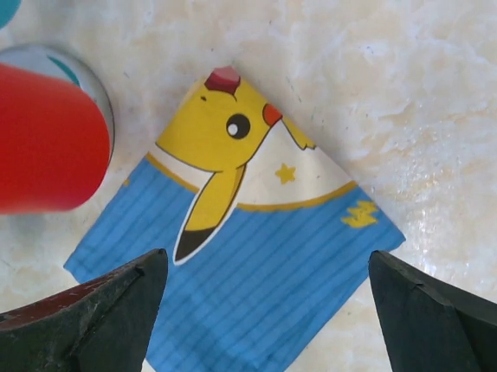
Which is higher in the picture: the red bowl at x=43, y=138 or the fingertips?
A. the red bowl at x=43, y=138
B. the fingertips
A. the red bowl at x=43, y=138
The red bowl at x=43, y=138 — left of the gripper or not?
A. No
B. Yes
B. Yes
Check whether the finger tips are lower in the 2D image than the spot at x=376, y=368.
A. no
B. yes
A. no
